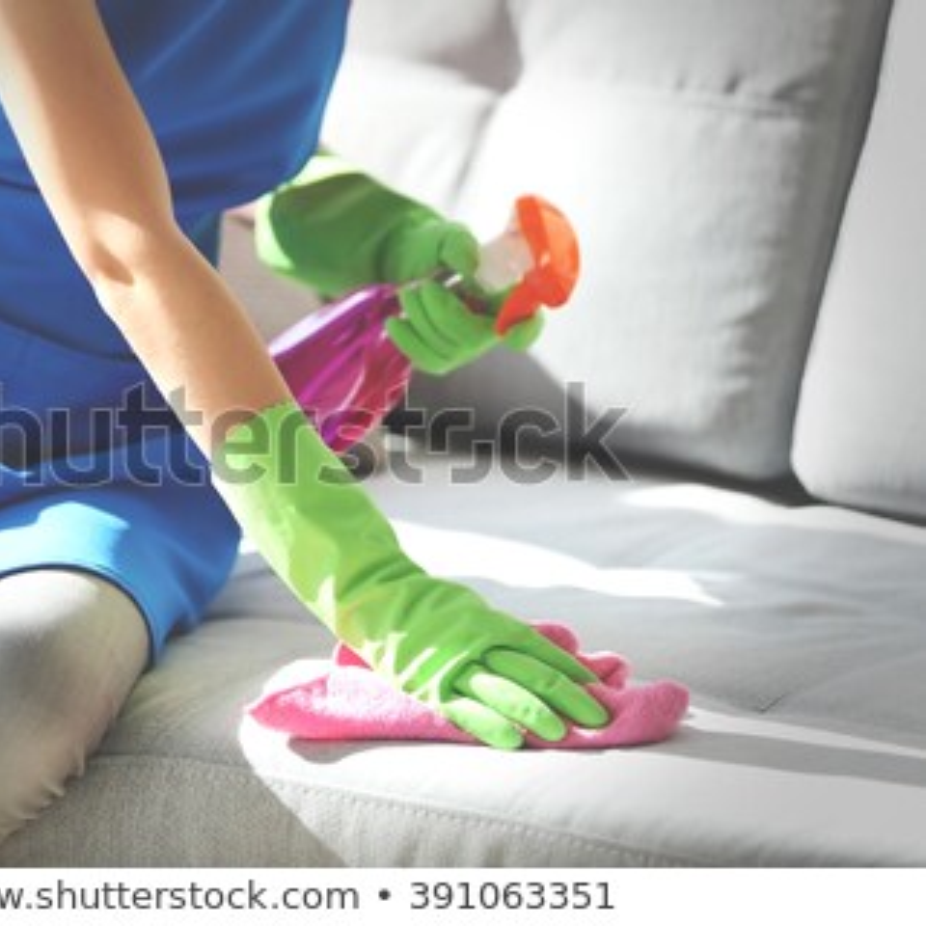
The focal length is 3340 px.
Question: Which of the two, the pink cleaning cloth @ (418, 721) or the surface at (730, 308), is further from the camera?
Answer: The surface at (730, 308).

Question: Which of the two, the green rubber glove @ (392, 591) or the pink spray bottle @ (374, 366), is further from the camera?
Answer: The pink spray bottle.

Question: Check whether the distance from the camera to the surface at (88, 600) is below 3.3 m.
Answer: Yes.

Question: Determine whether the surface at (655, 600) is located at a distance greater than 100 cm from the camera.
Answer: Yes.

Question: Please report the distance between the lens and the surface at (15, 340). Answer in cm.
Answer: Approximately 208.2 cm.

